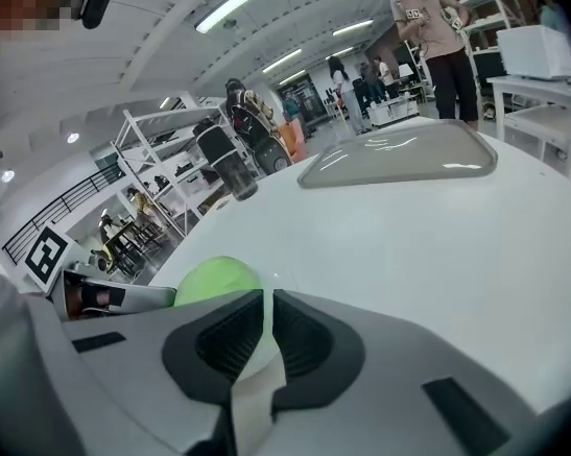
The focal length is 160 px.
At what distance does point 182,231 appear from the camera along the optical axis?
1.97m

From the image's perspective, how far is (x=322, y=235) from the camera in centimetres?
20.8

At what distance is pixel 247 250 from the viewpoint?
259 millimetres

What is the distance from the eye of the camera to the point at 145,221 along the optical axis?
315.6cm

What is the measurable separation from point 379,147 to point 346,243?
0.27 meters

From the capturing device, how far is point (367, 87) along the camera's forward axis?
10.445 feet

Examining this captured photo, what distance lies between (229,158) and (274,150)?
1163 millimetres

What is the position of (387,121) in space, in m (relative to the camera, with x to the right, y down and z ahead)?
(2.136, -2.065, 2.509)

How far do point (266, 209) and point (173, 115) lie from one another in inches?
98.43

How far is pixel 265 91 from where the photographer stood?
4316mm

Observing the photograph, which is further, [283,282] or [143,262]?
[143,262]

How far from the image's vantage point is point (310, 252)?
0.645ft

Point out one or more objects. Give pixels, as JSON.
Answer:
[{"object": "cabbage", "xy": [214, 277]}]

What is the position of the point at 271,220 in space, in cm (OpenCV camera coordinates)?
(-2.5, -1.4, 29.4)

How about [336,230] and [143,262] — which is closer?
[336,230]

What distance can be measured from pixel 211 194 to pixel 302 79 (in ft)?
17.98

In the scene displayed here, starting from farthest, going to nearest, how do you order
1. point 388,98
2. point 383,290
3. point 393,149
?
point 388,98, point 393,149, point 383,290

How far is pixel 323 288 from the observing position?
154 millimetres
